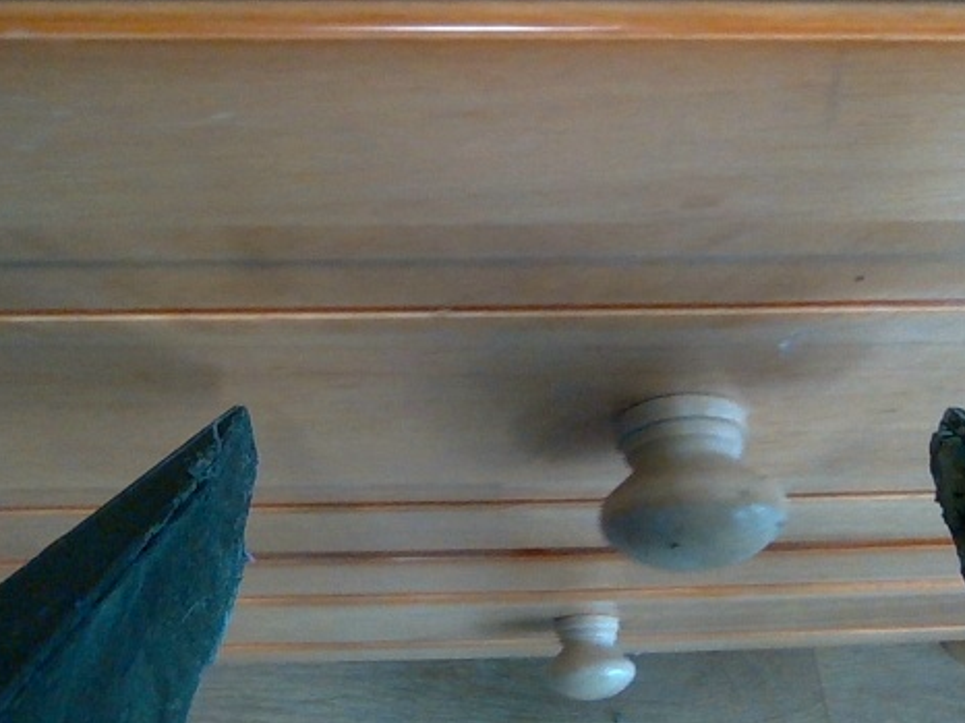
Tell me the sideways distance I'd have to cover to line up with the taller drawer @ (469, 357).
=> 0.013m left
